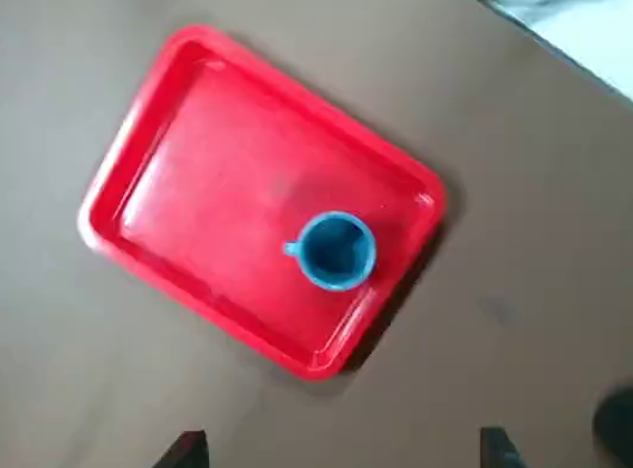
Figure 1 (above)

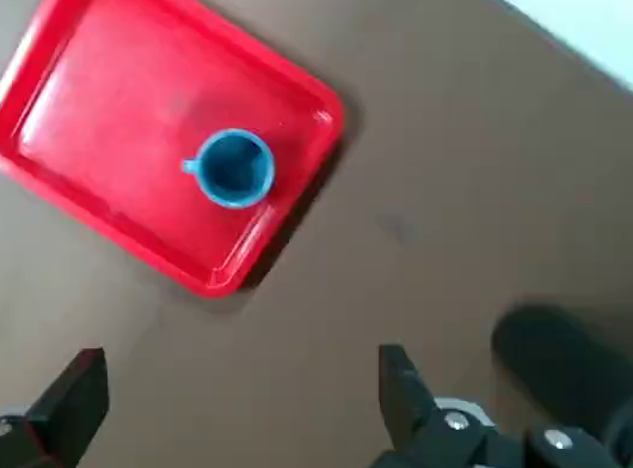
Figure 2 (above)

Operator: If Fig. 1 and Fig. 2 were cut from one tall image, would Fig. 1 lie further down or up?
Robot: up
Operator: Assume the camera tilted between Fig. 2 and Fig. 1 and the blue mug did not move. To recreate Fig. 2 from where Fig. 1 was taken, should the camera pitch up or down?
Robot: down
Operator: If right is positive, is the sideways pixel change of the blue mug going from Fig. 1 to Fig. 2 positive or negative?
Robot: negative
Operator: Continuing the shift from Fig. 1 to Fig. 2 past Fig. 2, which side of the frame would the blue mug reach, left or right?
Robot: left
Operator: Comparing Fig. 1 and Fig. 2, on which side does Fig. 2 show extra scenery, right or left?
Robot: right
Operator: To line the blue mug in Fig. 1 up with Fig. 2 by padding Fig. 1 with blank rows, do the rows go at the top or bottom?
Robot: bottom
